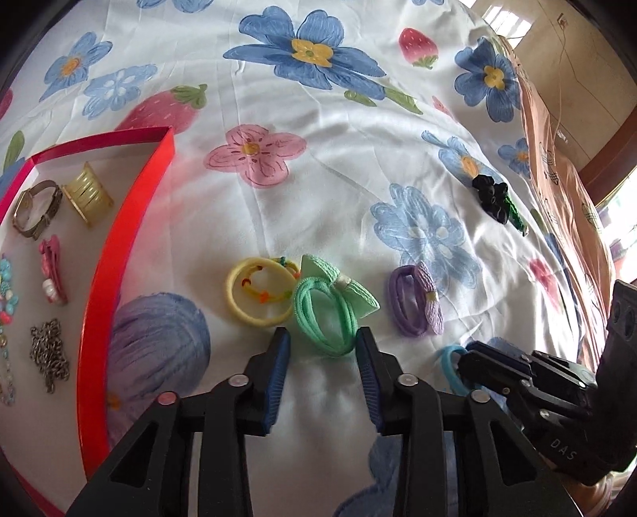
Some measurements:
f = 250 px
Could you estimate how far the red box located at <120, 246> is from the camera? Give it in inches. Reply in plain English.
The estimated depth of the red box located at <120, 246> from the camera is 3.9 in.
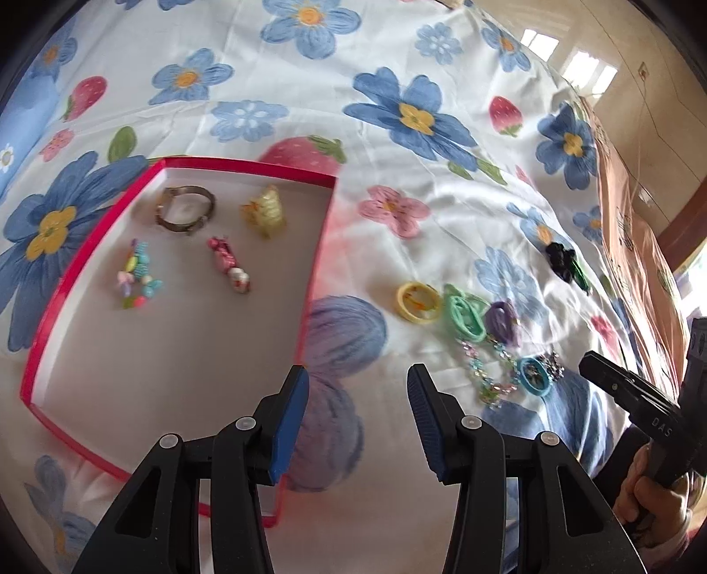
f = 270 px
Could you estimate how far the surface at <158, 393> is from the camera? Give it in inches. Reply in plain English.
The estimated depth of the surface at <158, 393> from the camera is 5.2 in.
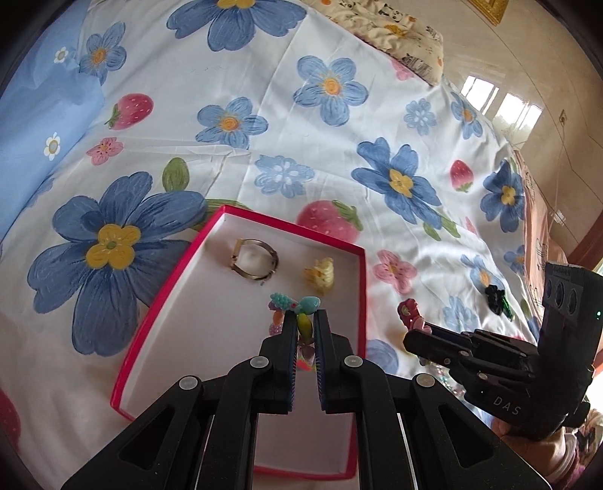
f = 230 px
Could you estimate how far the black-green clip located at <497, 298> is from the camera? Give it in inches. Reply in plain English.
The estimated depth of the black-green clip located at <497, 298> from the camera is 14.6 in.
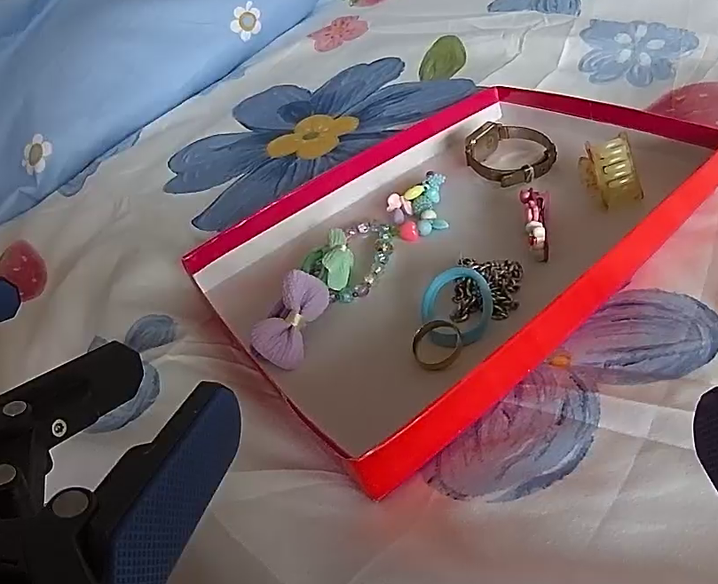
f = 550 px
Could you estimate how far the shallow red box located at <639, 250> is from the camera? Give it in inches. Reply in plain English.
The estimated depth of the shallow red box located at <639, 250> from the camera is 9.0 in.
